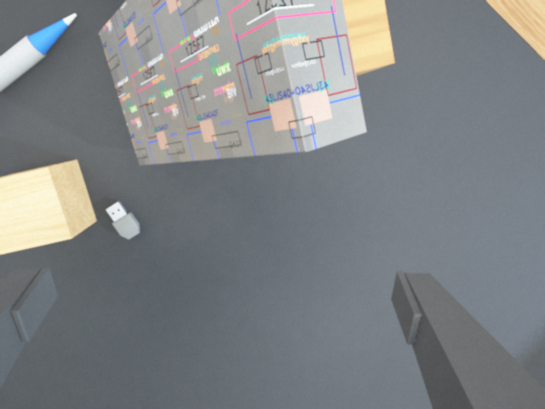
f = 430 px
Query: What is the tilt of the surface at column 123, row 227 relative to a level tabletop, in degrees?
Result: 0
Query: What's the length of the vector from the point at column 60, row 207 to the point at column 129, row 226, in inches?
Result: 2.4
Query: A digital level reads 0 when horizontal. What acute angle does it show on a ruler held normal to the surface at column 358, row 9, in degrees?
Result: 90
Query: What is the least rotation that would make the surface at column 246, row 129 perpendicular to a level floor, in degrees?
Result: 33
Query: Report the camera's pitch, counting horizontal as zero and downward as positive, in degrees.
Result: 78
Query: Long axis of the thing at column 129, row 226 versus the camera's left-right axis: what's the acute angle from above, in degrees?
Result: 59
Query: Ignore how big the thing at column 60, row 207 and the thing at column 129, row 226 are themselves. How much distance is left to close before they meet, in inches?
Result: 0.5
